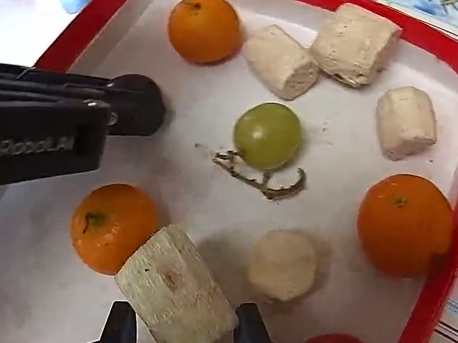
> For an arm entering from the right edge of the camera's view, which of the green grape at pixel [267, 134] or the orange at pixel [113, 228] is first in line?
The green grape
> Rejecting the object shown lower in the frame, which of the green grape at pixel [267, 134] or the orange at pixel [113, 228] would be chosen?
The green grape
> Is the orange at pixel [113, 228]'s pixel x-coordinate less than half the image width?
Yes
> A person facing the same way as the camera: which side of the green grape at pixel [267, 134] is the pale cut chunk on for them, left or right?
Left
